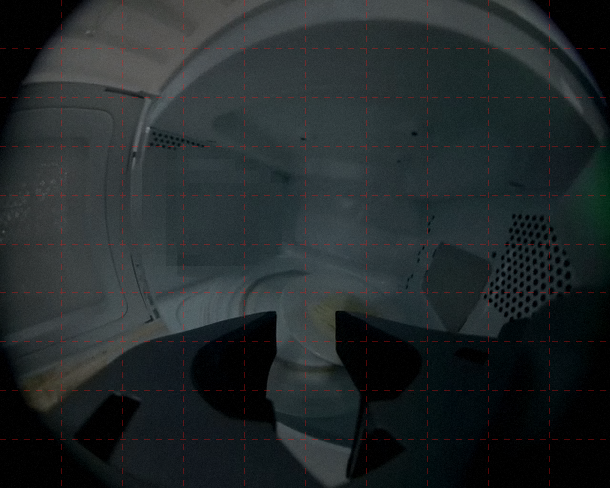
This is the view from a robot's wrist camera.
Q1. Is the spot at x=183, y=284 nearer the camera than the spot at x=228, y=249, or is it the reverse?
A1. The spot at x=183, y=284

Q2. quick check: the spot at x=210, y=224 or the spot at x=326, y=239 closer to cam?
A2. The spot at x=210, y=224

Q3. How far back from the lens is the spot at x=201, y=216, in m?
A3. Approximately 0.138 meters

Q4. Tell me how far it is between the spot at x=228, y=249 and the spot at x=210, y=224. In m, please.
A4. Approximately 0.045 meters

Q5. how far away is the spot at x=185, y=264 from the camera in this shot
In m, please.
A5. Approximately 0.130 meters

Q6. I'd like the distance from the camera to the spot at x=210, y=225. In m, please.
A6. Approximately 0.150 meters

